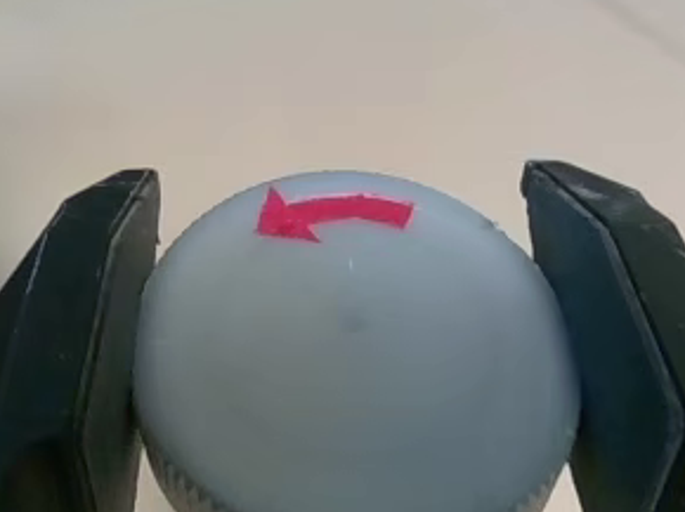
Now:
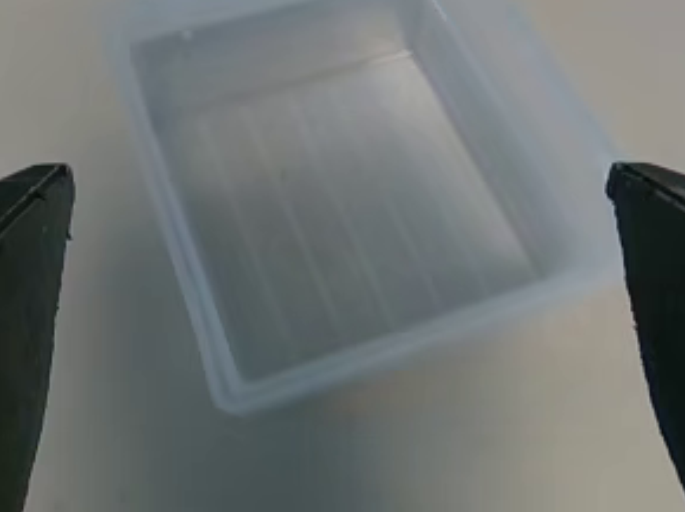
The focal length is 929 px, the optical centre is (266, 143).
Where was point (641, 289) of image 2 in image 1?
on the gripper
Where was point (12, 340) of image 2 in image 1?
on the gripper
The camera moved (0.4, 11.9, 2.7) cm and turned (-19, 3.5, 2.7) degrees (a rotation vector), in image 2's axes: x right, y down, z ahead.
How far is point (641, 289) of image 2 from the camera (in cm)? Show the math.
In image 1: it moves with the camera, so can't triangulate
Depth ≈ 11.4 cm
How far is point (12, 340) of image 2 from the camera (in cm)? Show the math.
In image 1: it moves with the camera, so can't triangulate
Depth ≈ 9.6 cm
